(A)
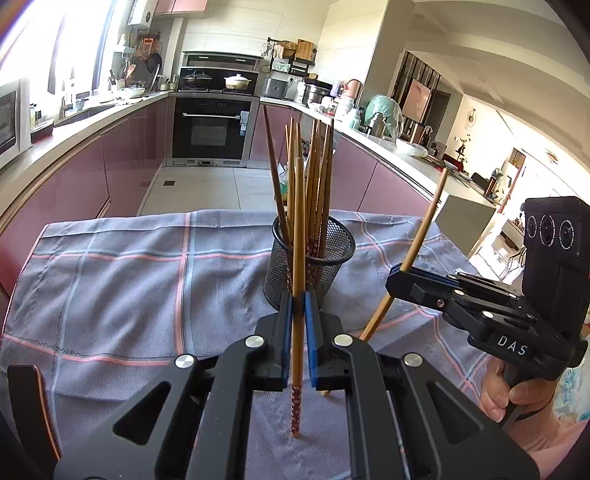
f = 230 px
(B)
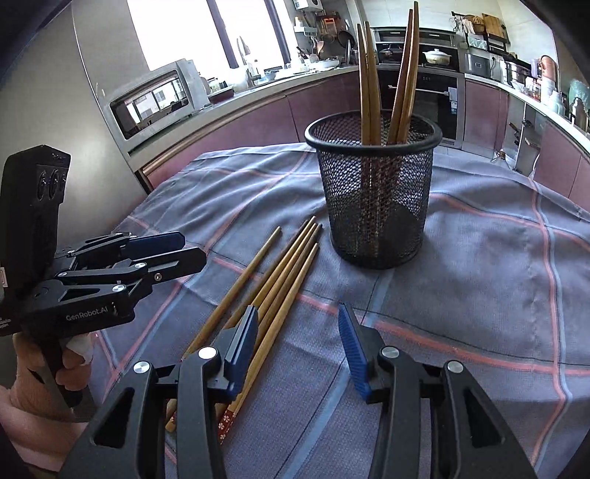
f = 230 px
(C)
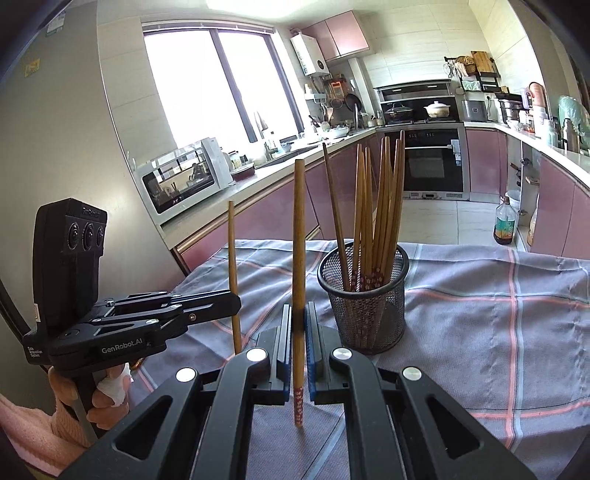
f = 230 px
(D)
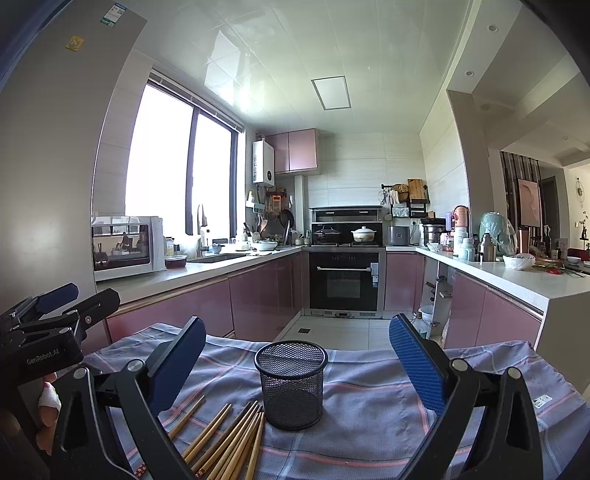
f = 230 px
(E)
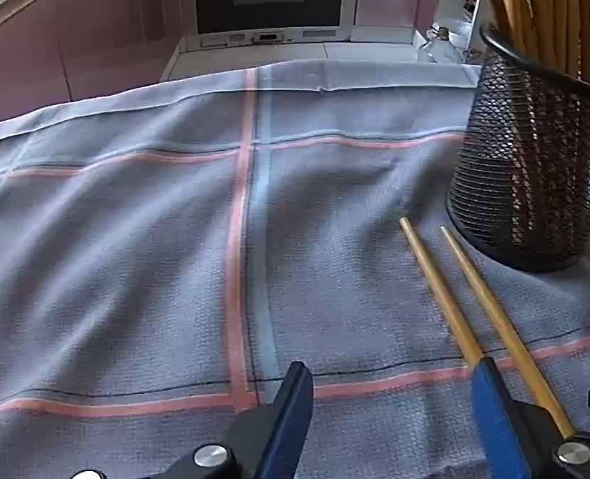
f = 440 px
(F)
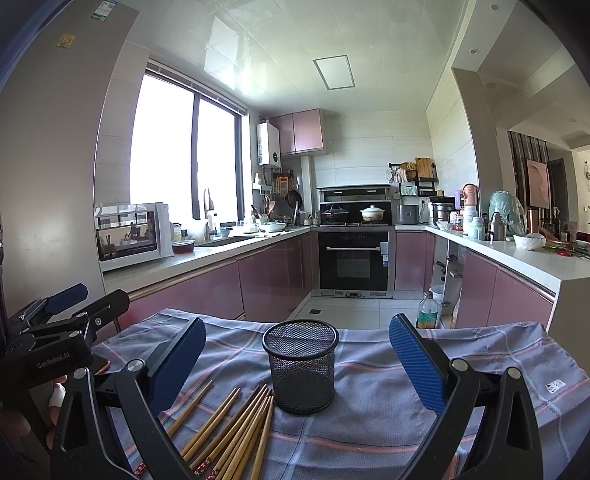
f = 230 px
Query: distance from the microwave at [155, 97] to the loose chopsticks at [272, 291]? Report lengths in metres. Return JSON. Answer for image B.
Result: {"value_m": 0.8}
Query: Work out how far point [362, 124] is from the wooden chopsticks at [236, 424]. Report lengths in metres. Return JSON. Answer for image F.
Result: {"value_m": 3.1}
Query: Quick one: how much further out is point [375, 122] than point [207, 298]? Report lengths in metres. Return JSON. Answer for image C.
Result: {"value_m": 2.0}
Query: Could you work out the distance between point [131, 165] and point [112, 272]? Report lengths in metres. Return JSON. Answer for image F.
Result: {"value_m": 0.9}
